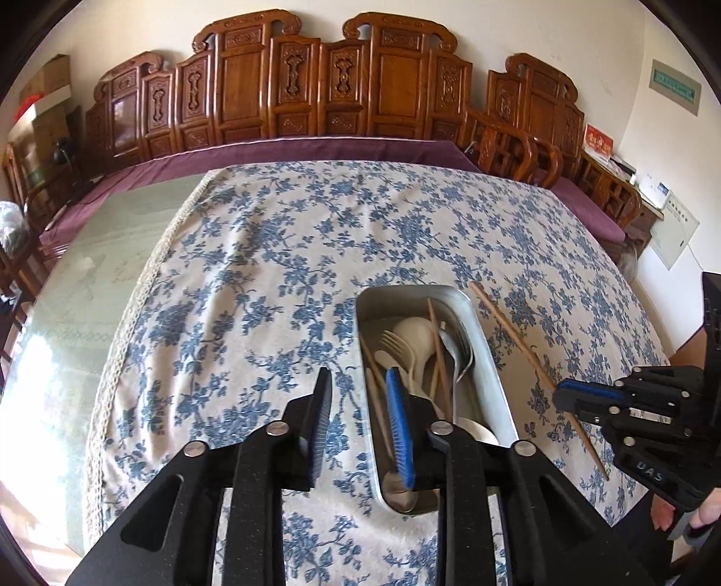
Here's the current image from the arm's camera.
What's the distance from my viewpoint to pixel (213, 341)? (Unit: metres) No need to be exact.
Its depth is about 0.28 m.
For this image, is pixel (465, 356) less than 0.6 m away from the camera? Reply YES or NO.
YES
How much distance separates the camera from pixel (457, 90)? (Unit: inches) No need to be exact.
37 in, roughly.
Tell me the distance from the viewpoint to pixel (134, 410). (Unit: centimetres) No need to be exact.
I'd estimate 21 cm.
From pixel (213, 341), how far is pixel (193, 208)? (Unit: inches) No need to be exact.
12 in
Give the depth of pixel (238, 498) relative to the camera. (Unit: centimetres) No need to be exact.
5 cm, roughly.
